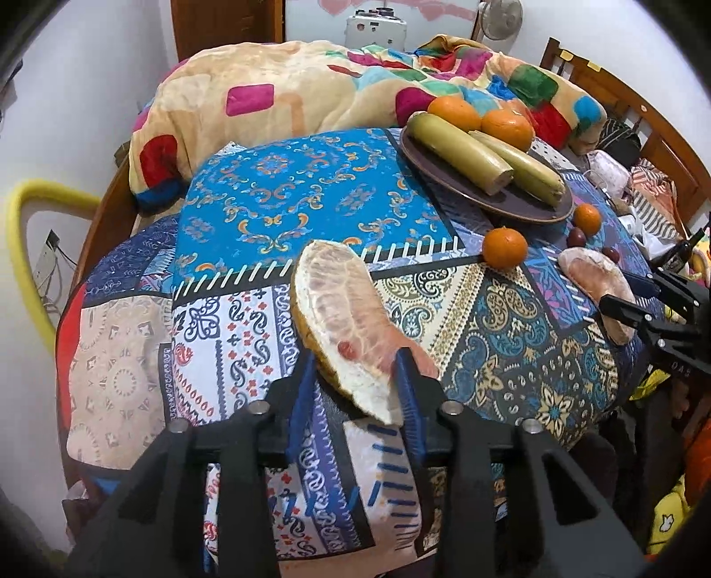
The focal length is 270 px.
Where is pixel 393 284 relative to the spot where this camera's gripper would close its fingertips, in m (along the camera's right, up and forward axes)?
(0.023, 0.036, 0.038)

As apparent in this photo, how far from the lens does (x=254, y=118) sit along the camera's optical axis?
386mm

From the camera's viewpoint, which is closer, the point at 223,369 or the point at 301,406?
the point at 301,406

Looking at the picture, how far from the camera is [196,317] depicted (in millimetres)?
148

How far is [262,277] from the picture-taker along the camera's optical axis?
0.541 ft

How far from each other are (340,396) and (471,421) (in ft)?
0.244

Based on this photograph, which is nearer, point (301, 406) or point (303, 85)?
point (301, 406)

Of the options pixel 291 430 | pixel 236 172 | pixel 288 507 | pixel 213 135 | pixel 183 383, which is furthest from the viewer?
pixel 213 135

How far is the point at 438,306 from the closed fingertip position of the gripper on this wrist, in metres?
0.063

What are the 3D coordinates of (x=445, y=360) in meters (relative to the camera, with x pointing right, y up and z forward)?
(0.050, -0.041, 0.143)

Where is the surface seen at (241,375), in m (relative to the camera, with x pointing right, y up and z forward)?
(-0.061, -0.047, 0.130)

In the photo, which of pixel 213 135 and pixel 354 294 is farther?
pixel 213 135

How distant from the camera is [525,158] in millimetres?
203

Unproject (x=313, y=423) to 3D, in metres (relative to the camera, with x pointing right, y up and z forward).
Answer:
(-0.021, -0.066, 0.120)

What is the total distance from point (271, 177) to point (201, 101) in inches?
15.50

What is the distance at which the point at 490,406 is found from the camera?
4.96 inches

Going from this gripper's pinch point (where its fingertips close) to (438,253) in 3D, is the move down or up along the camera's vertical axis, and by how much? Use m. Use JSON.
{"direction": "up", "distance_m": 0.058}

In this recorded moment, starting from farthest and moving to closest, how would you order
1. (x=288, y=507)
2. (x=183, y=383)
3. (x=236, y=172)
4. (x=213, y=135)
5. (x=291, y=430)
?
1. (x=213, y=135)
2. (x=236, y=172)
3. (x=183, y=383)
4. (x=288, y=507)
5. (x=291, y=430)

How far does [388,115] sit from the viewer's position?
15.92 inches

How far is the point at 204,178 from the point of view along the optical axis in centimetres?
22.7

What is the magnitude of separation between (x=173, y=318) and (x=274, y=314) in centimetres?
7.7

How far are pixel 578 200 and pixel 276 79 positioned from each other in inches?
22.04

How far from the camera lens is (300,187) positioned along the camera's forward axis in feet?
0.710

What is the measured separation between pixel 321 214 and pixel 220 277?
0.087 meters

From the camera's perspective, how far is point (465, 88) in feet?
1.646

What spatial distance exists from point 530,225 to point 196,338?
0.916 ft

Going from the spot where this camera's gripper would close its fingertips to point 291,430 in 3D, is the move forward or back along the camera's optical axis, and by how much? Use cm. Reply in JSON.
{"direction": "back", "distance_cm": 5.8}
